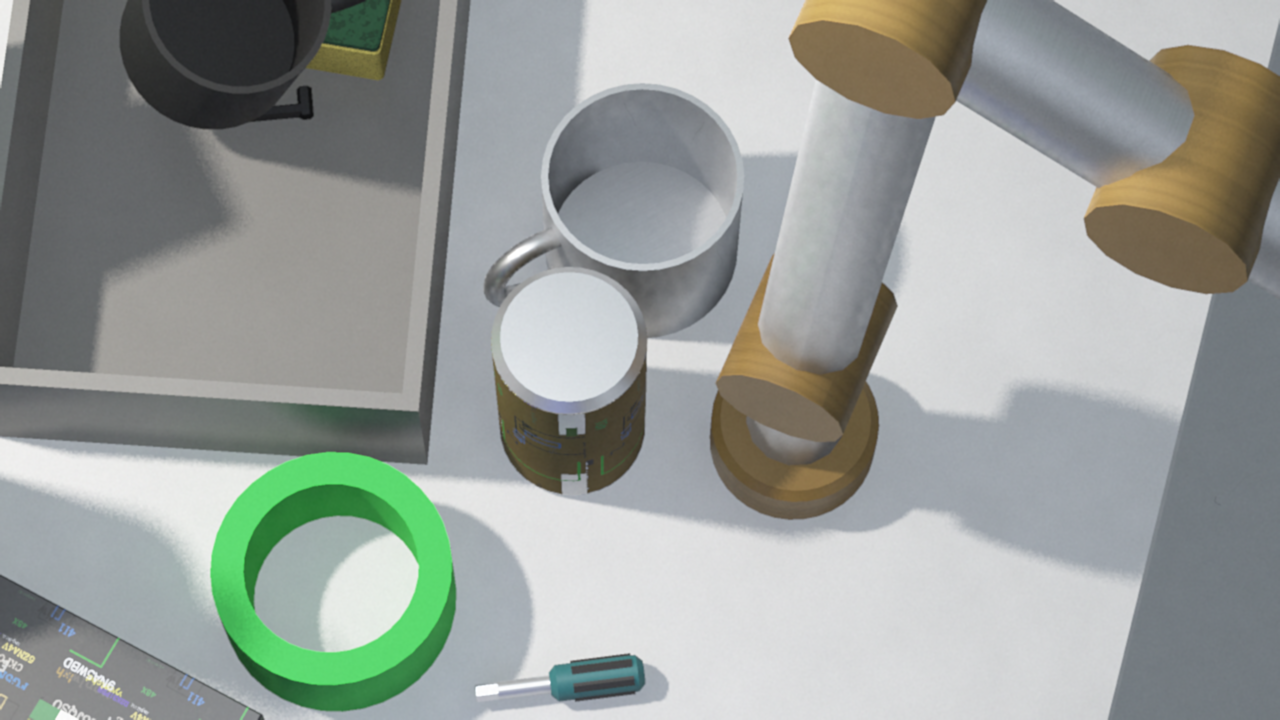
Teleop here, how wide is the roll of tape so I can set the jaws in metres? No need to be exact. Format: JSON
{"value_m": 0.1}
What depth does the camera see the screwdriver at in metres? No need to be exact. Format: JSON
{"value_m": 1.5}
